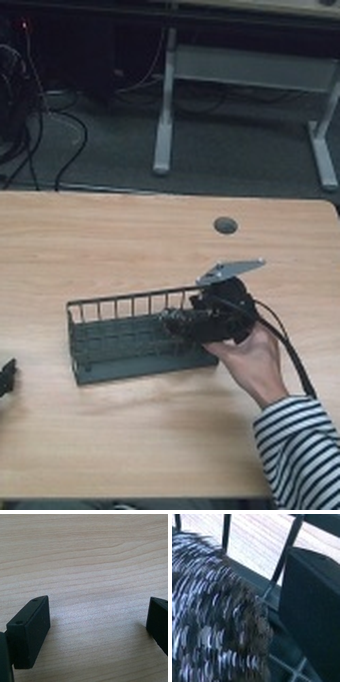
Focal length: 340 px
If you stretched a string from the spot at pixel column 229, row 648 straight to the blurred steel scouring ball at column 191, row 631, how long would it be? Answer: Around 0.5 in.
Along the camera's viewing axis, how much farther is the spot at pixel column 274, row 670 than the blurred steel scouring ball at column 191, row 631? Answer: The spot at pixel column 274, row 670 is 2.5 in farther back.
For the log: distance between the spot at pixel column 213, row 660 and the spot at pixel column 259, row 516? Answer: I'd say 6.0 in.
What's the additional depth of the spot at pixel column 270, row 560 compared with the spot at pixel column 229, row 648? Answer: The spot at pixel column 270, row 560 is farther by 4.7 in.
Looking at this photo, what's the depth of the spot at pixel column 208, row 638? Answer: That's 4.0 in.
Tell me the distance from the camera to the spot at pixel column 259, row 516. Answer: Somewhere near 9.2 in.
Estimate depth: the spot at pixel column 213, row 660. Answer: About 4.0 in from the camera.
